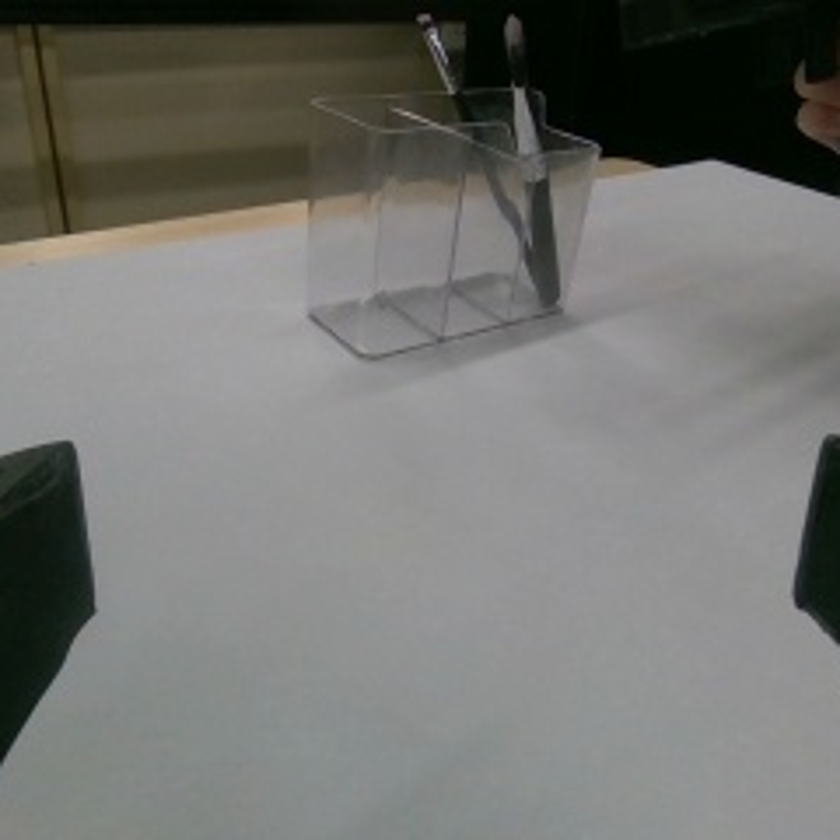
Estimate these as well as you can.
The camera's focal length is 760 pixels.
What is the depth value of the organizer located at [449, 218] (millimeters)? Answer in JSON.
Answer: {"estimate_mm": 323}
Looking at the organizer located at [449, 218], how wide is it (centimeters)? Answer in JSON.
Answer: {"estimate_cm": 13}
